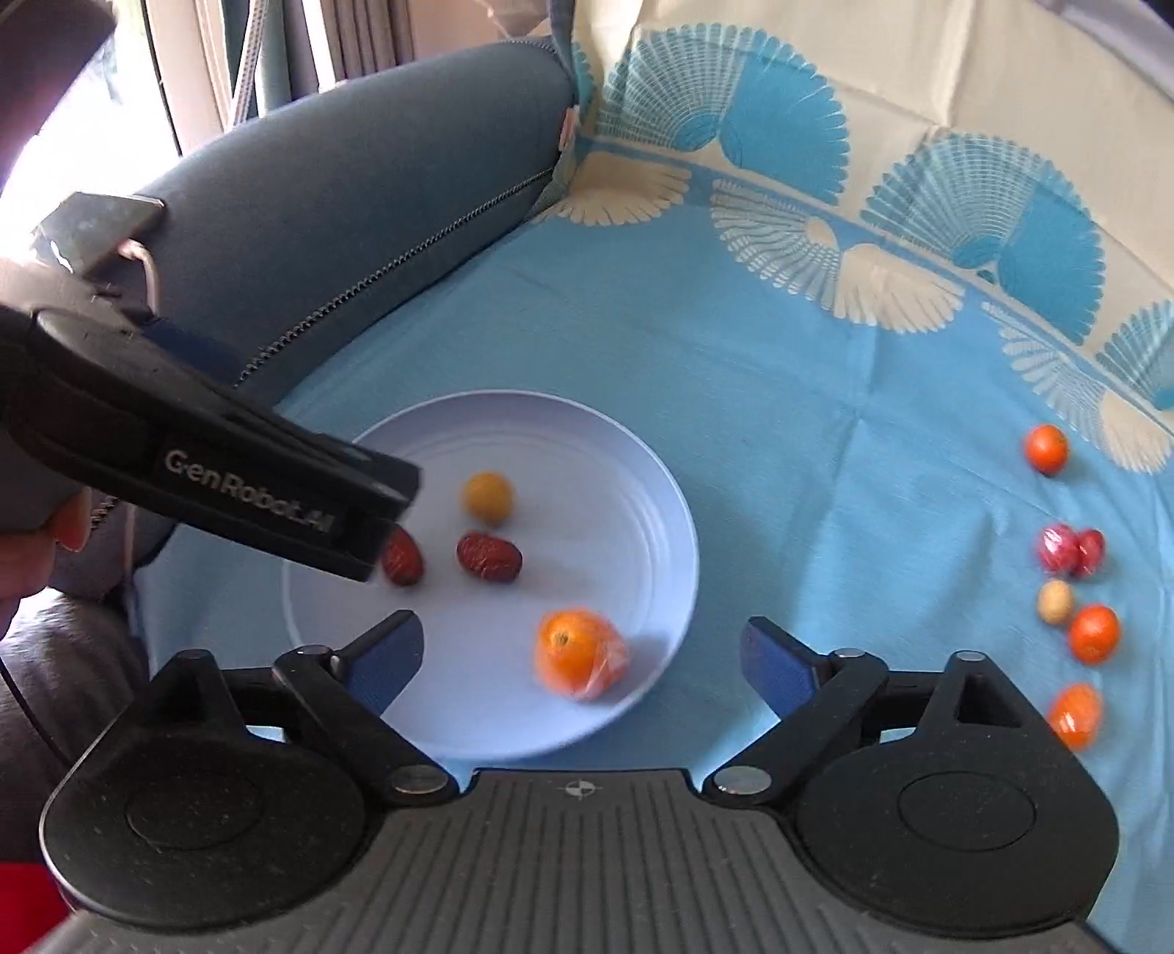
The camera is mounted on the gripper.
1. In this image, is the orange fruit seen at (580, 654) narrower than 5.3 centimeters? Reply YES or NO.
YES
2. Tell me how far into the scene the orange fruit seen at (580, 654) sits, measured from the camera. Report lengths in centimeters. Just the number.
20.9
